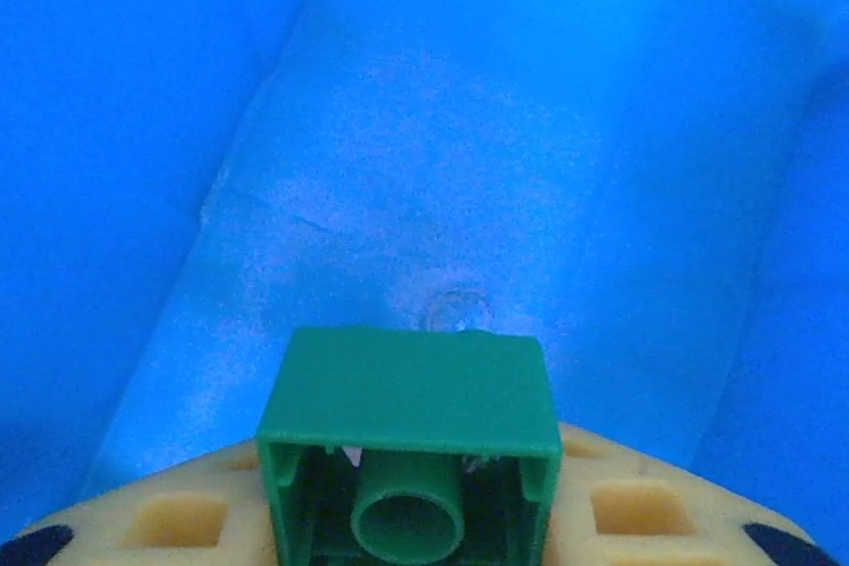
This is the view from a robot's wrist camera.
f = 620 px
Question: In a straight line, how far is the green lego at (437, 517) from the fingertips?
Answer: 18 millimeters

